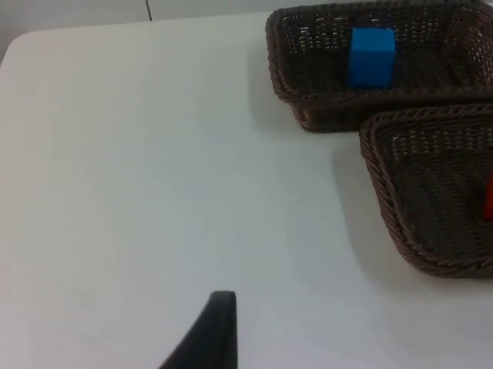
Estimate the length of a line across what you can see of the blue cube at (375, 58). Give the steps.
Actual span ≈ 5.1 cm
Edge pixels: (349, 58), (394, 58)
Apparent span = 394 − 349 = 45 px
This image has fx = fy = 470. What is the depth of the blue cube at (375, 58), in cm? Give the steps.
Distance = focal length × actual span ÷ apparent span = 470 × 5.1 ÷ 45 = 53.3 cm
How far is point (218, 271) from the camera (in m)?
0.45
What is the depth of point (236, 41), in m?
0.70
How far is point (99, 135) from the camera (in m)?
0.57
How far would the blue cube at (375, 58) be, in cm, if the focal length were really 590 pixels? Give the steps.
Distance = focal length × actual span ÷ apparent span = 590 × 5.1 ÷ 45 = 66.9 cm
